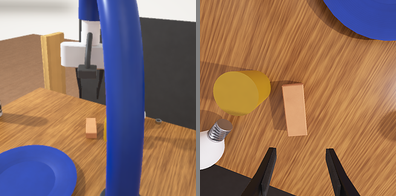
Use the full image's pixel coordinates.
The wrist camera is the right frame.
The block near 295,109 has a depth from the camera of 19 centimetres.
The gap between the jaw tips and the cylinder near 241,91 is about 9 centimetres.
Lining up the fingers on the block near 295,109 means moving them 1 centimetre to the left and 1 centimetre up.
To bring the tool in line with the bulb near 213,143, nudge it left.
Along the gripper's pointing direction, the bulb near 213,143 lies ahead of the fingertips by 7 centimetres.
